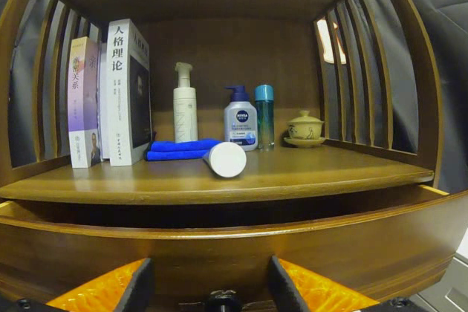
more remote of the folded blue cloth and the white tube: The folded blue cloth
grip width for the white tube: 0.039 meters
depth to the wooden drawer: 0.138 meters
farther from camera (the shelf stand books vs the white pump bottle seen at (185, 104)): The white pump bottle
